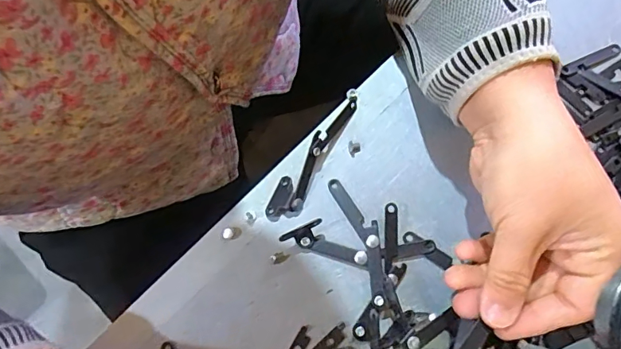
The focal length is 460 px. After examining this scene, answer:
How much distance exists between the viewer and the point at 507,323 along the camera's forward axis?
0.785ft

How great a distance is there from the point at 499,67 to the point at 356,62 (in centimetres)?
26.5

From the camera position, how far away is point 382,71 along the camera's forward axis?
1.097ft

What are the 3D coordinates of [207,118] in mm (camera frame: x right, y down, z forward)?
(-77, -42, 348)

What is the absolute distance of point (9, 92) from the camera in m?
0.204

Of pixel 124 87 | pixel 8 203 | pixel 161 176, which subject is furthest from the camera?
pixel 161 176

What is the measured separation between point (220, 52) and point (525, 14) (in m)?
0.182

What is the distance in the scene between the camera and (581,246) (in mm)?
227

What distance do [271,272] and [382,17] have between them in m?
0.305

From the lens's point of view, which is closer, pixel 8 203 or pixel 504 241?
pixel 504 241

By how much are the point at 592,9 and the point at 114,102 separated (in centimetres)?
34.6

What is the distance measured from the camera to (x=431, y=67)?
0.923 ft

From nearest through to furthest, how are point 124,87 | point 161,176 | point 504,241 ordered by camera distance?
point 504,241
point 124,87
point 161,176

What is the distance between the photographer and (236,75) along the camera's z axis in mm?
337

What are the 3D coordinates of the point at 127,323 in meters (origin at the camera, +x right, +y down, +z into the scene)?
(-0.113, 0.092, 0.290)

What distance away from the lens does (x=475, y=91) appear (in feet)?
0.847

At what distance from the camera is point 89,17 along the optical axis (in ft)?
0.743

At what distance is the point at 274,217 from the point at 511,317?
0.151m

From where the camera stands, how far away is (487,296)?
0.243 m

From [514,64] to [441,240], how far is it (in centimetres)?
12.1

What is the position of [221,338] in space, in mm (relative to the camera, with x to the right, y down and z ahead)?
(-55, 102, 293)

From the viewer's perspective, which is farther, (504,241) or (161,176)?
(161,176)

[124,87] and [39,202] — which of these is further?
[39,202]
